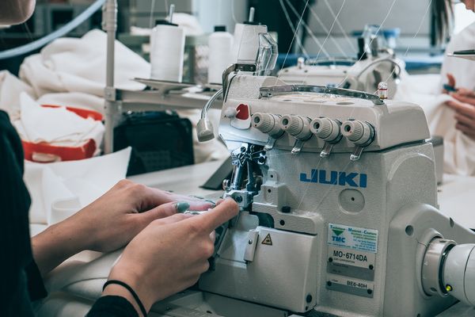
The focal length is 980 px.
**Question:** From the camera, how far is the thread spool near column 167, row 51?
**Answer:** Around 99.4 inches.

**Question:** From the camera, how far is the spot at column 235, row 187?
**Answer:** Around 69.1 inches.

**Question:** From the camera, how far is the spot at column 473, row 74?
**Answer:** Around 116.5 inches.

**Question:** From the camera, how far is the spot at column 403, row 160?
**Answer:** Around 65.2 inches.

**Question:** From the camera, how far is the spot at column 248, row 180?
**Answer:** Around 68.8 inches.

